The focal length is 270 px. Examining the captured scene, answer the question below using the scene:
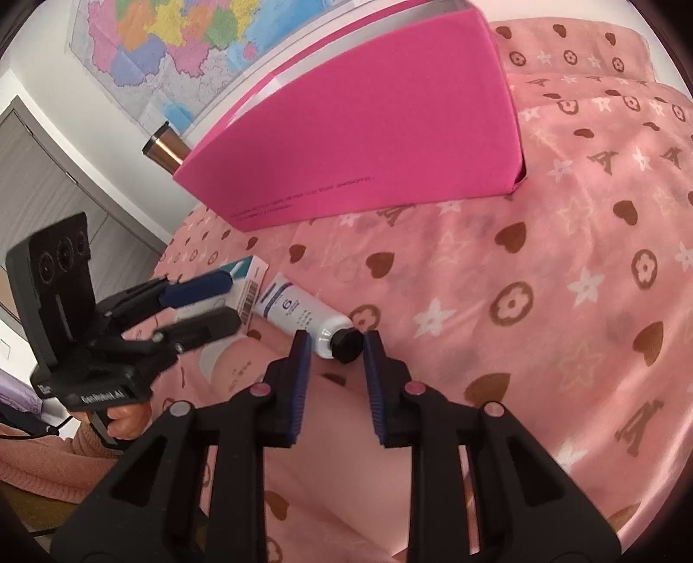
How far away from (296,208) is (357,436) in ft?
0.583

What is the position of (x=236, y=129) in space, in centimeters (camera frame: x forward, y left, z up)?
(14.9, 6.5, 9.4)

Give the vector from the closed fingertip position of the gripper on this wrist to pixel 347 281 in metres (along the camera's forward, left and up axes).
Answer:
(0.034, -0.006, 0.031)

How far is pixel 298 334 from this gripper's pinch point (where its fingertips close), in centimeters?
2.6

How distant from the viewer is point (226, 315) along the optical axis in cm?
13.8

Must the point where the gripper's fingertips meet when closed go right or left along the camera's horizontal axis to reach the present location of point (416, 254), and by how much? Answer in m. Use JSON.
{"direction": "right", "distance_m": 0.044}

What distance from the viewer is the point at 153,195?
3.187 feet

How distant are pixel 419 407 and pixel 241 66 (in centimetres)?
52.5

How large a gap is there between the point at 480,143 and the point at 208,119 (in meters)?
0.593

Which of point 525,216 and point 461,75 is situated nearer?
point 461,75

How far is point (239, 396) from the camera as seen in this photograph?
7.3 cm

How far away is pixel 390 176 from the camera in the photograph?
0.499 ft

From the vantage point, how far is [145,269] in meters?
1.209

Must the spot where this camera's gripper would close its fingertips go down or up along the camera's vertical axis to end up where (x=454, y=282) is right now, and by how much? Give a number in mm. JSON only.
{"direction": "up", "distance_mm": 31}

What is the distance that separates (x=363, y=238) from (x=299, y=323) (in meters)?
0.072

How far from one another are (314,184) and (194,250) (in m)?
0.275

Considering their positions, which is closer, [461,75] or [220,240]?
[461,75]

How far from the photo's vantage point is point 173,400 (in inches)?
7.78

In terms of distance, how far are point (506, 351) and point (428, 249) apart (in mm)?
71

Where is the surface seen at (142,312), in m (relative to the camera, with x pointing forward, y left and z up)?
(0.163, 0.148, -0.031)

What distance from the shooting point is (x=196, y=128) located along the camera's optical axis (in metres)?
0.518

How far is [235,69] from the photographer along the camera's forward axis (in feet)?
1.155

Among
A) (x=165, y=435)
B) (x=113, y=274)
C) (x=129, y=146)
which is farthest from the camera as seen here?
(x=113, y=274)

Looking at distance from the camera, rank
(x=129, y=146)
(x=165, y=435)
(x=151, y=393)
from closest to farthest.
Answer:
1. (x=165, y=435)
2. (x=151, y=393)
3. (x=129, y=146)

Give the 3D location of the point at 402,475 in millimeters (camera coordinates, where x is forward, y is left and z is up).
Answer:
(76, -25, -77)

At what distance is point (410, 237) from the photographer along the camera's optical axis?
153 mm

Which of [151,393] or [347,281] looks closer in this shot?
[151,393]
